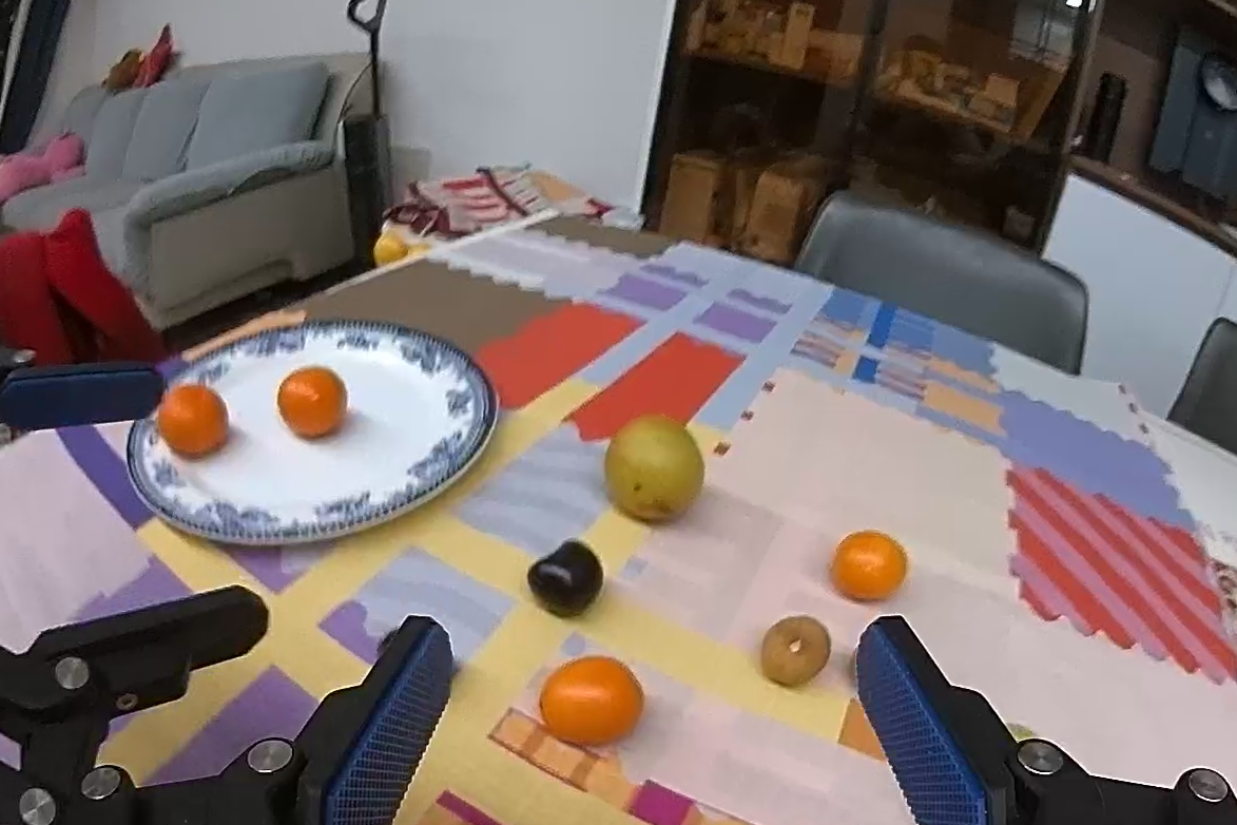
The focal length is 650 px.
the yellow-green fruit at 653,463 measured width (inches)	2
depth order the blue-patterned white plate at 419,401 vs the large orange at 190,416 - farther	blue-patterned white plate
